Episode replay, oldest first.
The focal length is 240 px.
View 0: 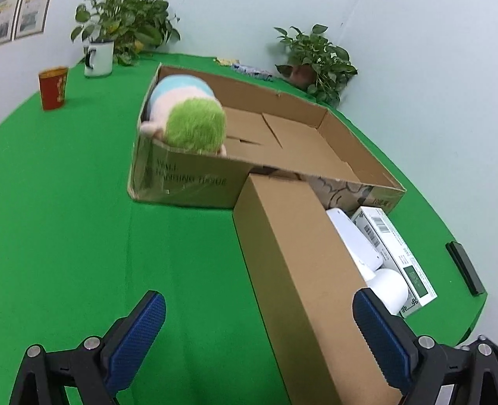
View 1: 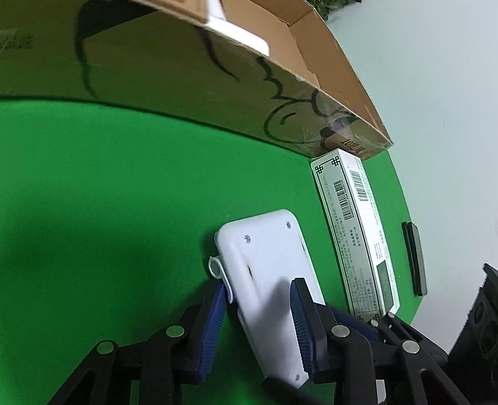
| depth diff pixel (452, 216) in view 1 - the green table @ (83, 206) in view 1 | 41.9 cm |
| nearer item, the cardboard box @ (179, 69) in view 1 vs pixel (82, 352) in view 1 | pixel (82, 352) in view 1 |
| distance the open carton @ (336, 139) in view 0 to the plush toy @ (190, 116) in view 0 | 52.2 cm |
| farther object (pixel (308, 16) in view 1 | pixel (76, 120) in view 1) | pixel (308, 16) in view 1 |
